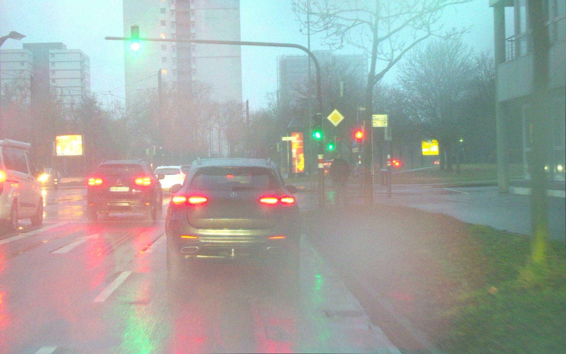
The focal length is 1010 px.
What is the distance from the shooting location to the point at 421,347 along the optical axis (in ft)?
26.4

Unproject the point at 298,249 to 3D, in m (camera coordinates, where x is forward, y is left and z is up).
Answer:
(13.09, -0.23, -0.98)

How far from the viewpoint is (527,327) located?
7924 mm

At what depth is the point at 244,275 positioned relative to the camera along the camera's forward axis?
42.8 feet

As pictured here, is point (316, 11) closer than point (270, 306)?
No

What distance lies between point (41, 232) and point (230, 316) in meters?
10.2

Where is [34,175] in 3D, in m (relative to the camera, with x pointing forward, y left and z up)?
(23.82, 5.83, -0.04)

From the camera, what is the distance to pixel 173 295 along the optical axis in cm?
1290

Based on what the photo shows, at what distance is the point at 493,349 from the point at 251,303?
5.90 metres

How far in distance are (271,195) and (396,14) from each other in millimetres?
11168

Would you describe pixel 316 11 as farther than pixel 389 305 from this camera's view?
Yes

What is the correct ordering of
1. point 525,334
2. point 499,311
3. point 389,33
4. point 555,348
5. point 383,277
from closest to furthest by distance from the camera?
point 555,348 < point 525,334 < point 499,311 < point 383,277 < point 389,33

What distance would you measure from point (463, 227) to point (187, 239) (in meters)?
6.24

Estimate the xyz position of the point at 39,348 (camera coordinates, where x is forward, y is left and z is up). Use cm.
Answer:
(834, 199, -144)

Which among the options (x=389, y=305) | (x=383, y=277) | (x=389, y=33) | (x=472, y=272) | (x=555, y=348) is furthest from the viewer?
(x=389, y=33)

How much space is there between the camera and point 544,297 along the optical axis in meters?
8.80

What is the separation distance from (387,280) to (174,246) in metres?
2.82

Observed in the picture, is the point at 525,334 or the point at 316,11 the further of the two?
the point at 316,11

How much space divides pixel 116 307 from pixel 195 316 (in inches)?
83.7

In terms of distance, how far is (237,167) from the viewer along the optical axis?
13.2 meters

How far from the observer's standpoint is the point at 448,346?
7855 mm

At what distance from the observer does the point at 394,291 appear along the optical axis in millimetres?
11055

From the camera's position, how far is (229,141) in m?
13.1
